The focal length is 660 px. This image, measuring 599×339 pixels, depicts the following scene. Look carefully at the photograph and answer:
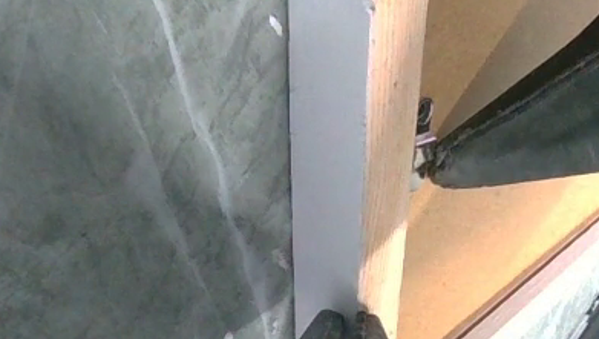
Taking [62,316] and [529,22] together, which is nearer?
[62,316]

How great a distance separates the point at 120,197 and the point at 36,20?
3.1 cm

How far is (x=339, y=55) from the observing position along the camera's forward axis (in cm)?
11.8

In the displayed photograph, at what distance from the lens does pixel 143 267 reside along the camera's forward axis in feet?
0.402

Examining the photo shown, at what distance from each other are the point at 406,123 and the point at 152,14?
5.0cm

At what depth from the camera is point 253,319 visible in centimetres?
15.0

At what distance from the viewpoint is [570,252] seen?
26.4 centimetres

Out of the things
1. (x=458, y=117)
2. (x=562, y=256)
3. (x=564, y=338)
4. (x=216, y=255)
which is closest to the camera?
(x=216, y=255)

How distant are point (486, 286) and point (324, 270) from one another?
0.100m

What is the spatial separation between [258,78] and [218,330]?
0.055 metres

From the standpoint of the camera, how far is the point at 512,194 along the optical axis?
0.694 ft

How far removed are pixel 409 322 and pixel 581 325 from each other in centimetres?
22.5

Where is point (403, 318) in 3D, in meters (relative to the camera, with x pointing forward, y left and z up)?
(0.186, -0.030, -0.043)

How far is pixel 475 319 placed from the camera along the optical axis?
225mm

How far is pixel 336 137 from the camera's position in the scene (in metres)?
0.126

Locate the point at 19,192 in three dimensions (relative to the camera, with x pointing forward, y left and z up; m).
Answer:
(0.102, 0.040, -0.004)

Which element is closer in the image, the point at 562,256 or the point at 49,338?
the point at 49,338

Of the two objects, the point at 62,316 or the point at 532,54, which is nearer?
the point at 62,316

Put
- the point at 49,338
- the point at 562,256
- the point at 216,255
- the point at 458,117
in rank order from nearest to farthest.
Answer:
the point at 49,338
the point at 216,255
the point at 458,117
the point at 562,256

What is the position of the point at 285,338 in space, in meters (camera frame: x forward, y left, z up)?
(0.162, 0.003, -0.042)

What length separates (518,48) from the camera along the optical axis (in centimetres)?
17.8

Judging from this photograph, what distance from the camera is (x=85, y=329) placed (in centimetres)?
11.8
